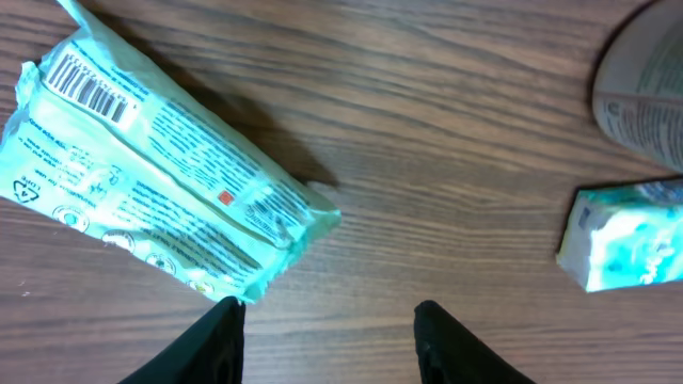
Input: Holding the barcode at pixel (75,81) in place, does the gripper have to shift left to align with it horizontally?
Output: Yes.
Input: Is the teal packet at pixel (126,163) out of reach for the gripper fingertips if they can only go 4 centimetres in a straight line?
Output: Yes.
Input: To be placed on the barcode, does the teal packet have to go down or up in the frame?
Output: Up.
